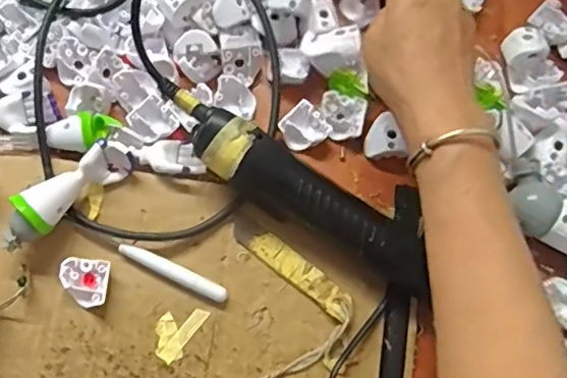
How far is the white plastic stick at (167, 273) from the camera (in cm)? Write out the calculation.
Edge pixels: (119, 245), (227, 299)
Actual span ≈ 8.3 cm
Span in pixels = √((227 - 119)² + (299 - 245)²) = 121 px
Focal length ≈ 600 px
Distance = focal length · actual span / span in pixels = 600 · 8.3 / 121 = 41.2 cm
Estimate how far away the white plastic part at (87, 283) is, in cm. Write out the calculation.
Edge pixels: (84, 258), (84, 309)
Actual span ≈ 3.5 cm
Span in pixels = 309 - 258 = 51 px
Distance = focal length · actual span / span in pixels = 600 · 3.5 / 51 = 41.2 cm
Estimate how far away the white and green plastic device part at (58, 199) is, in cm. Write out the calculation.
Edge pixels: (4, 235), (131, 155)
Actual span ≈ 10.2 cm
Span in pixels = √((131 - 4)² + (235 - 155)²) = 150 px
Distance = focal length · actual span / span in pixels = 600 · 10.2 / 150 = 40.8 cm
